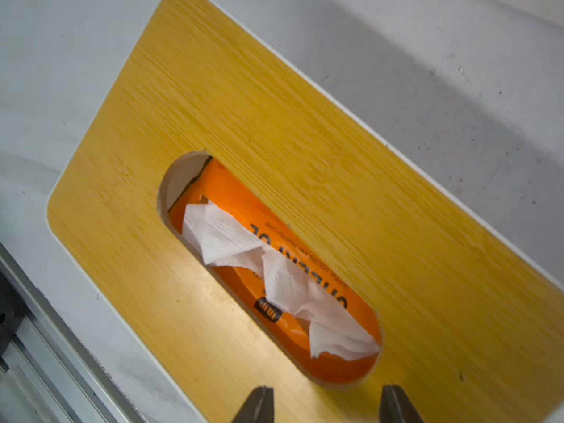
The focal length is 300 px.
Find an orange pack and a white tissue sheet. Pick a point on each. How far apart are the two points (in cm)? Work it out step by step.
Orange pack: at (217, 188), depth ~ 13.4 cm
White tissue sheet: at (220, 238), depth ~ 12.6 cm
Offset in the image plane ~ 2.1 cm
Depth offset = 13.4 - 12.6 = 0.8 cm
Distance = sqrt(offset in the image plane**2 + depth offset**2) = sqrt(2.1**2 + 0.8**2) = 2.2 cm
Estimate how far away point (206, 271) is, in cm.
12.6
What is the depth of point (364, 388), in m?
0.110
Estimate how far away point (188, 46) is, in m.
0.128
